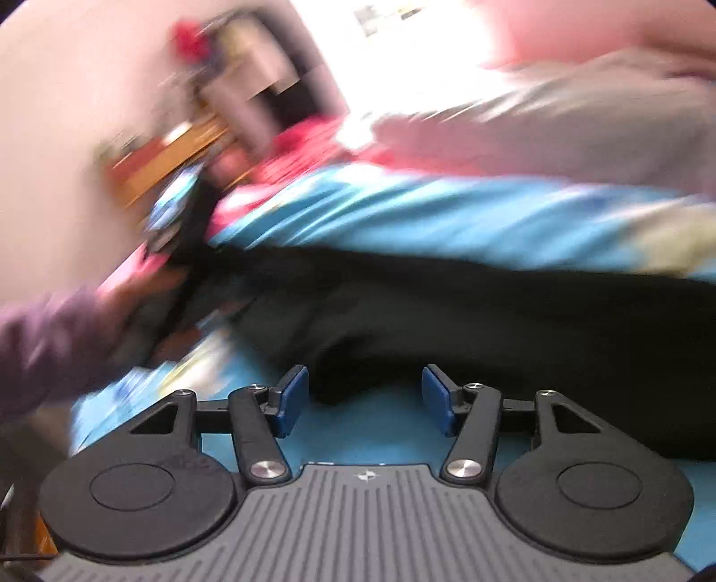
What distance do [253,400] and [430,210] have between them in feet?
1.002

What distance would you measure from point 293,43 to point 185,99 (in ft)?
2.537

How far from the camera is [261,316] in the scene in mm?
349

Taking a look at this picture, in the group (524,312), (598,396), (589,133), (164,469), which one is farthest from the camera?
(589,133)

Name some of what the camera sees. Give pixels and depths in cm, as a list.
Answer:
- sheet [381, 430]: 20.5 cm
- pants [492, 323]: 21.3 cm

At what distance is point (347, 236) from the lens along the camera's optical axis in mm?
387

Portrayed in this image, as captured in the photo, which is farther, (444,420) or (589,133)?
(589,133)

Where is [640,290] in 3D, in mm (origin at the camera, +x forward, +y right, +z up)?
(157, 173, 1)

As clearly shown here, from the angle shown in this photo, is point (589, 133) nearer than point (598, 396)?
No

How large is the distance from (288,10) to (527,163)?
184.7cm

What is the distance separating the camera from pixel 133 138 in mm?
1531

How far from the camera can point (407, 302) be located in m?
0.263

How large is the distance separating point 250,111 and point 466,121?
1.704m

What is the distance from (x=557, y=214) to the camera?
249mm

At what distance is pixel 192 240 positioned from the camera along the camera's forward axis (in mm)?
242

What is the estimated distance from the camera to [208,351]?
355 millimetres

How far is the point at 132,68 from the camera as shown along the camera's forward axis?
1.395 metres

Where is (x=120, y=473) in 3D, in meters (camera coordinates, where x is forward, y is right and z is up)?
(0.045, -0.047, -0.035)
